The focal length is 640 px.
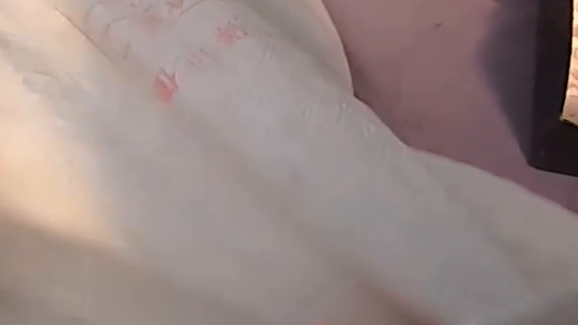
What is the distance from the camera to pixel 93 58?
371 mm

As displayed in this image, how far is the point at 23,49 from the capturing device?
0.42m

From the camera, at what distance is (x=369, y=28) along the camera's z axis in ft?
2.56

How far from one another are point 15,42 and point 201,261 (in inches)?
9.07

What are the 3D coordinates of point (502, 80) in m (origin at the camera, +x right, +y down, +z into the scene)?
(0.247, -0.094, 0.709)

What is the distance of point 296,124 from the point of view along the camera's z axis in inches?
9.89

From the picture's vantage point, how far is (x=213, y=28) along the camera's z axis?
0.32 m

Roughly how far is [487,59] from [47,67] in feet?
1.65

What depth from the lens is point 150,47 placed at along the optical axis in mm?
327

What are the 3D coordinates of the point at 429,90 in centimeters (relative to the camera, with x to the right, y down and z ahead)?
(16.8, -8.5, 73.8)

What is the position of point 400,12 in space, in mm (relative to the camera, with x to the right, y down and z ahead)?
(140, -188, 774)

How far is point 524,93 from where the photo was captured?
2.271ft

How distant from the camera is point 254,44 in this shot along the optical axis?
309 mm

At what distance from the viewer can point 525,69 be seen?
700 mm
